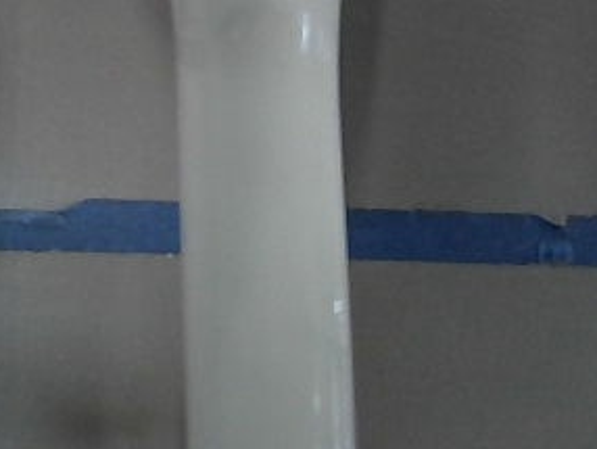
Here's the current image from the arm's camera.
What's the range from the camera to the spot at <504, 245>? Roughly 7.7 inches
Say the depth of the spot at <170, 272>. Roughly 7.1 inches
From the camera, how far is the spot at <69, 264>? Roughly 6.9 inches
How far is the spot at <451, 305> from me, looking through this camera? Roughly 7.6 inches
How far from the camera would you say the spot at <512, 226> is? Roughly 7.7 inches
camera to the spot at <11, 159> distance pls Roughly 6.8 inches
Checking: how far is the spot at <516, 5> from my camera right now? Roughly 7.6 inches
